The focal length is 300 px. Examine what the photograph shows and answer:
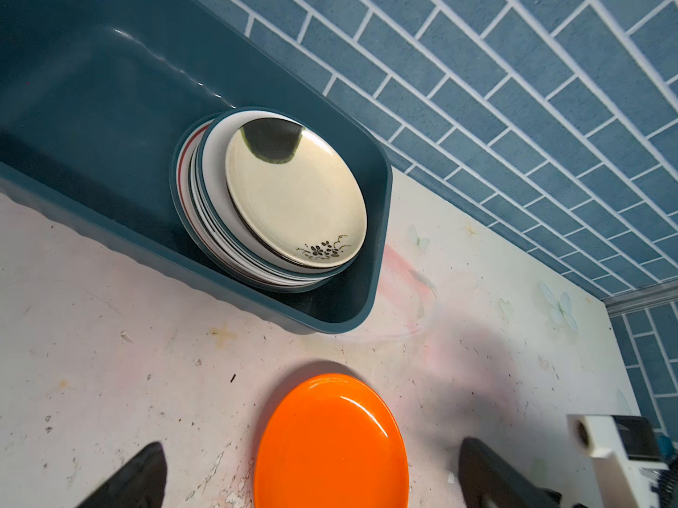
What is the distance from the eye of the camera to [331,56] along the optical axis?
424mm

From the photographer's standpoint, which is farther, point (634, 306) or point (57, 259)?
point (634, 306)

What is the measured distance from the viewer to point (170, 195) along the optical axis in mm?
281

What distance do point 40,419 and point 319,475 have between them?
0.208m

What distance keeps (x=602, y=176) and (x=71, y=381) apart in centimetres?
71.7

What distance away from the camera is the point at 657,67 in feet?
1.343

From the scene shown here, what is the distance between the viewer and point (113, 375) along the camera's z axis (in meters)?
0.199

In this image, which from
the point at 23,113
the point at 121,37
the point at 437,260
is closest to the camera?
the point at 23,113

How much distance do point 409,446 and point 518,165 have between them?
44.2 cm

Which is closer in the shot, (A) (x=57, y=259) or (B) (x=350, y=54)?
(A) (x=57, y=259)

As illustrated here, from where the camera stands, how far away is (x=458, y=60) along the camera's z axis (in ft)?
1.369

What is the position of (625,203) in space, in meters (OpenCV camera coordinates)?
(0.482, -0.077, 0.566)

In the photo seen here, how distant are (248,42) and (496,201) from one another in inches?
18.93

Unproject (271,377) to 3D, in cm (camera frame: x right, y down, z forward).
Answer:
(-6.3, 10.7, 26.3)

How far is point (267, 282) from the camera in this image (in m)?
0.270

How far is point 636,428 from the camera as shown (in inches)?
9.57

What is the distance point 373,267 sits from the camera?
0.956 feet
